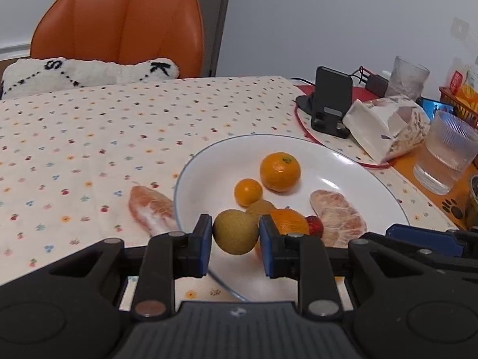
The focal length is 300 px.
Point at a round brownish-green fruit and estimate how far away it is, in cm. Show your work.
Position in the image: (234, 227)
Edge pixels: (235, 209), (235, 255)
Span in the image = 255 - 209 = 46 px
Physical span ~ 2.2 cm
Distance from the camera = focal length * physical span / span in the image = 300 * 2.2 / 46 = 14.3 cm
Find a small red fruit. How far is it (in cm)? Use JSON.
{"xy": [316, 227], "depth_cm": 22.5}
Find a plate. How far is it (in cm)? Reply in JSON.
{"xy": [208, 179], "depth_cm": 25.6}
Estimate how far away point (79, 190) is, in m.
0.247
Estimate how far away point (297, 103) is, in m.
0.490
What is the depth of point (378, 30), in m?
0.860
